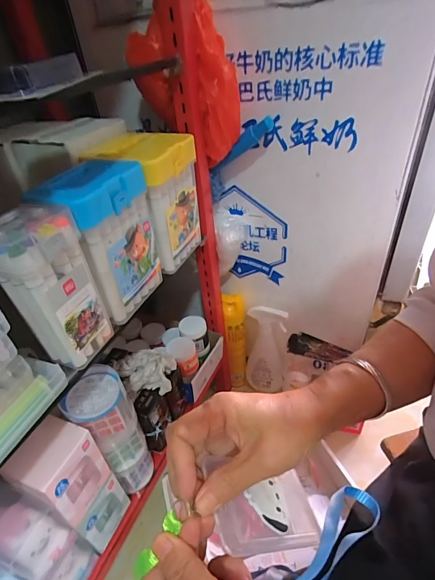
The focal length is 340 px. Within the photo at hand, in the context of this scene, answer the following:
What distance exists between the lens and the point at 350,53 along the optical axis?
18.00 inches

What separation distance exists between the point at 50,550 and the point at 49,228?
366 millimetres

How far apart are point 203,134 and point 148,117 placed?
0.143 meters

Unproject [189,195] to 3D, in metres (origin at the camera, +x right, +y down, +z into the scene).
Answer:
(-0.040, -0.133, 0.505)

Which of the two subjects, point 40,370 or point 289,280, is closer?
point 40,370

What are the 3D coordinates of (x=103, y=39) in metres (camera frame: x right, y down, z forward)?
(-0.172, -0.376, 0.548)

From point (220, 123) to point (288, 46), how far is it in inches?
4.87

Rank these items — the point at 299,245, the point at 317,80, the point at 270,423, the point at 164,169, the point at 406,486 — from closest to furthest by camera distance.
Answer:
the point at 270,423
the point at 406,486
the point at 164,169
the point at 317,80
the point at 299,245

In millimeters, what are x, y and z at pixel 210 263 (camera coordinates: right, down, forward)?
(-14, -48, 651)

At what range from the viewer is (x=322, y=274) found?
650 mm

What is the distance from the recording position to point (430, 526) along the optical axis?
0.264m

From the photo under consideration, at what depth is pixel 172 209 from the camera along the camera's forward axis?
0.469 m

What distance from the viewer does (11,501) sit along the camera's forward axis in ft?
1.273

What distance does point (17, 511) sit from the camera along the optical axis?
1.226 feet

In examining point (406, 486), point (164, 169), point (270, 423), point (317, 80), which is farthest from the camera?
point (317, 80)

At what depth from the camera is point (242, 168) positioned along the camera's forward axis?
0.595 metres

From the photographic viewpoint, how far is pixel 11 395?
1.015 feet

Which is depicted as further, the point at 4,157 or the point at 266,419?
the point at 4,157

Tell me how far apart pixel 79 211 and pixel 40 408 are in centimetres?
19.3

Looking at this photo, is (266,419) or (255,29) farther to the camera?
(255,29)

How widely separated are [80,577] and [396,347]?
50.2cm

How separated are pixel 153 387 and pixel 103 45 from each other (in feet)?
1.771

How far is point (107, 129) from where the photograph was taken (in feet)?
1.624
